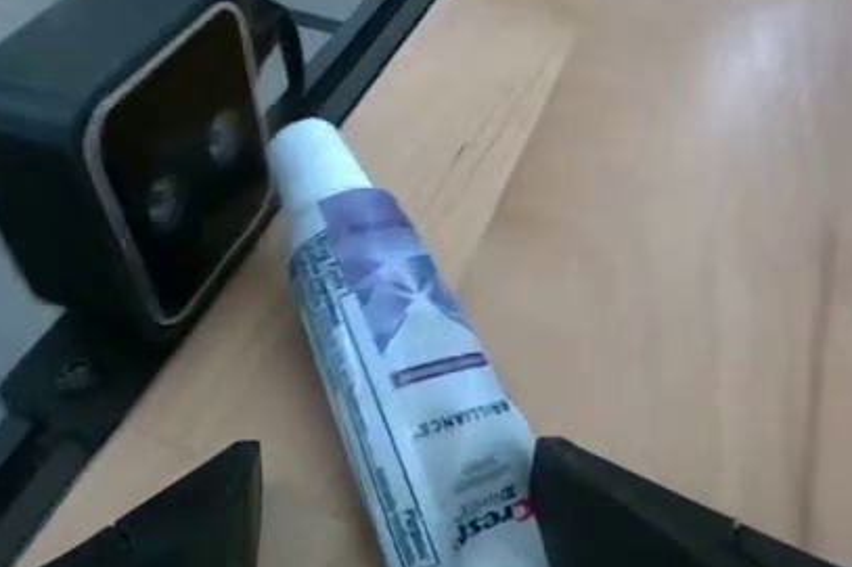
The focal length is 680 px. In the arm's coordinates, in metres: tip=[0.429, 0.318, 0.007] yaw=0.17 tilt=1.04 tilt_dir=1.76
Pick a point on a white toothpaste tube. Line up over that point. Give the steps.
White toothpaste tube: at (394, 413)
Spot straight below the gripper: (394, 467)
Error right in the picture ~ -0.001 m
Error up in the picture ~ 0.001 m
Picture right, in the arm's axes = (cos(yaw), sin(yaw)) = (cos(0.17), sin(0.17)) = (0.986, 0.169)
Picture up, in the arm's axes = (-sin(yaw), cos(yaw)) = (-0.169, 0.986)
Move = error right * picture right + error up * picture up = -0.001 * (0.986, 0.169) + 0.001 * (-0.169, 0.986) = (-0.001, 0.001) m
Target = tip + move = (0.429, 0.318) + (-0.001, 0.001) = (0.428, 0.319) m
Length of the move = sqrt((-0.001)**2 + 0.001**2) = 0.001 m
Already lined up (within 0.02 m)? 0.001 < 0.02, so yes
